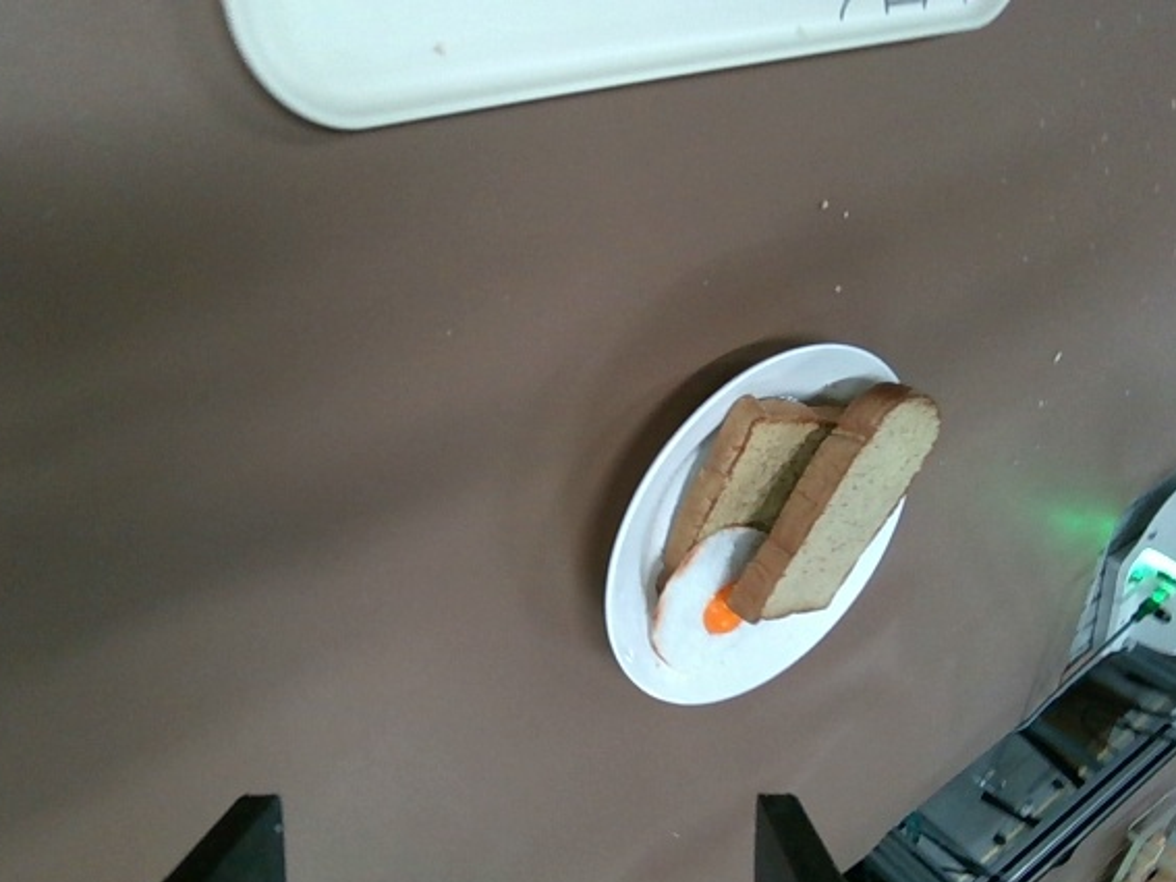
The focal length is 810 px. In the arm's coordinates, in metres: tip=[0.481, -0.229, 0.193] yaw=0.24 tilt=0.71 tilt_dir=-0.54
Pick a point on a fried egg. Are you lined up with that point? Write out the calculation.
Fried egg: at (702, 598)
Spot straight below the gripper: (279, 444)
Error right in the image ≈ 0.188 m
Error up in the image ≈ -0.131 m
Image right, in the arm's axes = (cos(yaw), sin(yaw)) = (cos(0.24), sin(0.24)) = (0.971, 0.238)
Image up, in the arm's axes = (-sin(yaw), cos(yaw)) = (-0.238, 0.971)
Move = error right × image right + error up × image up = 0.188 × (0.971, 0.238) + (-0.131) × (-0.238, 0.971) = (0.214, -0.082) m
Target = tip + move = (0.481, -0.229) + (0.214, -0.082) = (0.695, -0.311) m
Length of the move = √(0.214² + (-0.082)²) = 0.229 m
Lined up (within 0.02 m)? 0.229 ≥ 0.02, so no
